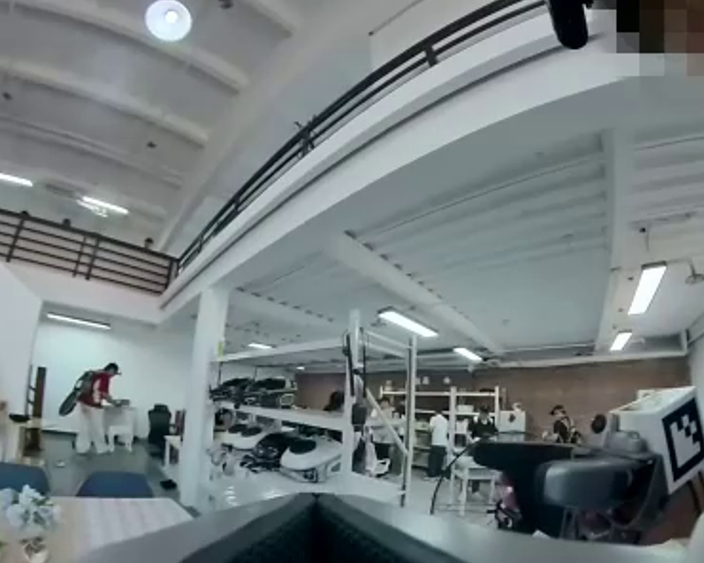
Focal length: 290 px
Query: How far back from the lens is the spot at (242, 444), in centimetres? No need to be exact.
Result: 182 cm
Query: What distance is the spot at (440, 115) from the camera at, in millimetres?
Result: 1435 mm
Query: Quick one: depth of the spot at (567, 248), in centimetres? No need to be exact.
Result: 245 cm
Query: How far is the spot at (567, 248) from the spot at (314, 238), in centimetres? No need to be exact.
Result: 227 cm
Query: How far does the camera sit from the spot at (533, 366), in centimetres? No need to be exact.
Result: 523 cm
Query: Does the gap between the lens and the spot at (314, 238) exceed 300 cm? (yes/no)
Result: no
